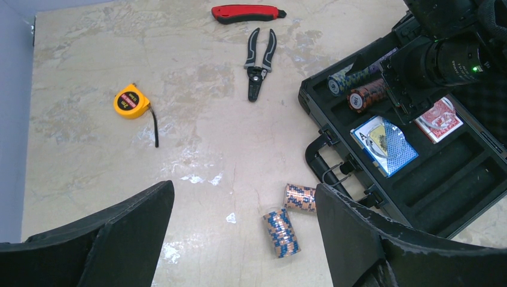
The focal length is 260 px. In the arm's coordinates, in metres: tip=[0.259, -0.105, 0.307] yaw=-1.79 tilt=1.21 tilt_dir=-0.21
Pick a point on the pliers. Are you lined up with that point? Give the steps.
Pliers: at (256, 72)
Going straight down, the gripper lands at: (250, 225)
Offset right in the image ≈ 0.006 m
Offset up in the image ≈ 0.291 m
Image right, in the arm's axes = (cos(yaw), sin(yaw)) = (cos(-1.79), sin(-1.79)) = (-0.217, -0.976)
Image up, in the arm's axes = (-sin(yaw), cos(yaw)) = (0.976, -0.217)
Move = offset right · image right + offset up · image up = 0.006 · (-0.217, -0.976) + 0.291 · (0.976, -0.217) = (0.283, -0.069) m
Target = tip + move = (0.259, -0.105) + (0.283, -0.069) = (0.542, -0.174) m
Distance to move = √(0.283² + (-0.069)²) = 0.291 m
Lined up (within 0.02 m)? 0.291 ≥ 0.02, so no
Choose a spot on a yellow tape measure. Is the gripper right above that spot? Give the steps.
Yellow tape measure: at (131, 103)
Going straight down, the gripper lands at: (250, 225)
Offset right in the image ≈ -0.224 m
Offset up in the image ≈ 0.211 m
Image right, in the arm's axes = (cos(yaw), sin(yaw)) = (cos(-1.79), sin(-1.79)) = (-0.217, -0.976)
Image up, in the arm's axes = (-sin(yaw), cos(yaw)) = (0.976, -0.217)
Move = offset right · image right + offset up · image up = -0.224 · (-0.217, -0.976) + 0.211 · (0.976, -0.217) = (0.255, 0.173) m
Target = tip + move = (0.259, -0.105) + (0.255, 0.173) = (0.514, 0.068) m
Distance to move = √(0.255² + 0.173²) = 0.308 m
Lined up (within 0.02 m)? 0.308 ≥ 0.02, so no
